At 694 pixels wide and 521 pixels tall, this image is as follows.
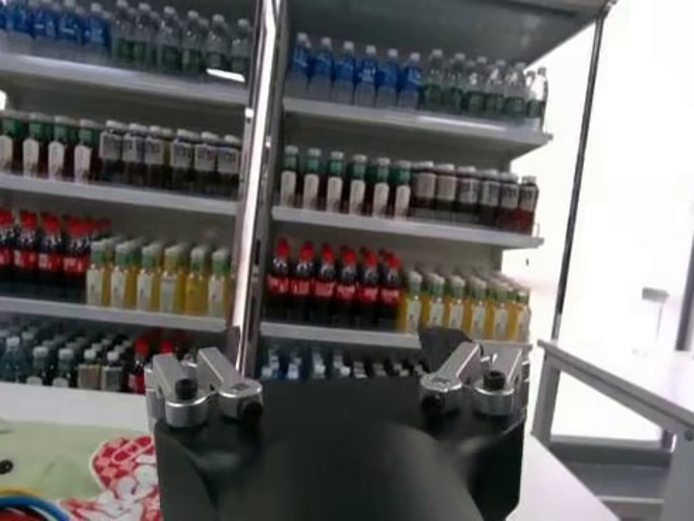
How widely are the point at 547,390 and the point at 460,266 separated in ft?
2.06

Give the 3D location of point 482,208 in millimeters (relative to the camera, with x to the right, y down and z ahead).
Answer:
(450, -170, 1559)

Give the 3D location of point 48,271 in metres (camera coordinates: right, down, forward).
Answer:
(-0.901, 0.032, 1.396)

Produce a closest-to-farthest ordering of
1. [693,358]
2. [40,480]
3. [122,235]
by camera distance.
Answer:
[40,480], [693,358], [122,235]

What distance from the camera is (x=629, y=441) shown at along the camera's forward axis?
234.6 cm

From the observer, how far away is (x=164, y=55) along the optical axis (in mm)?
1446

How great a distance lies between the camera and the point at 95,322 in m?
1.65

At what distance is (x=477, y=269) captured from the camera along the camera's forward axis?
1799 millimetres

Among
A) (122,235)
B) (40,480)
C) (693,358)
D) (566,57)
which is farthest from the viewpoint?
(566,57)

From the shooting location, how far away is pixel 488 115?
159.1cm

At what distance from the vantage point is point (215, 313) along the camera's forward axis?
56.66 inches

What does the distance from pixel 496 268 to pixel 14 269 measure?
1.68m

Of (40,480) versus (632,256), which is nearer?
(40,480)

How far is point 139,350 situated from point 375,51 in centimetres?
121.1

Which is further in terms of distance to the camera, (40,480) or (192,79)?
(192,79)

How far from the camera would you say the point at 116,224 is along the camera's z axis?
5.560 ft

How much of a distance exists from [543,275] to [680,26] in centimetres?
138.0

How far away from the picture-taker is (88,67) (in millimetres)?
1410

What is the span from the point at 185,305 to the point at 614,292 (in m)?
1.96

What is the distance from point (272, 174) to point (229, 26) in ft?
1.69

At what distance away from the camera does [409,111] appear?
5.144ft

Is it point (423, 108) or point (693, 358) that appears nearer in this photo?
point (693, 358)

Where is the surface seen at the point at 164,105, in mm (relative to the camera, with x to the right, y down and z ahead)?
(-641, -543, 1641)
